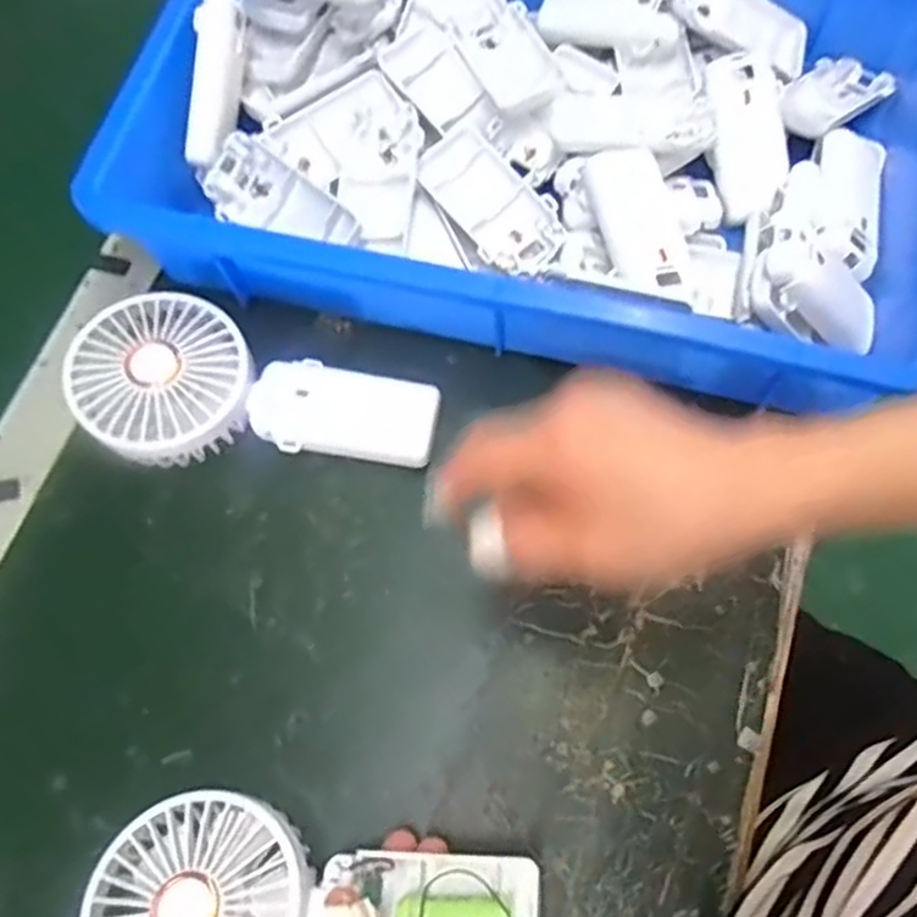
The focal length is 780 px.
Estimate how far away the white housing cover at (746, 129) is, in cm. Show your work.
Edge pixels: (731, 53), (749, 221)
Actual size ≈ 10.0 cm
Apparent size = √((749 - 731)² + (221 - 53)²) = 169 px
Depth = focal length × actual size / apparent size = 780 × 10.0 / 169 = 46.2 cm
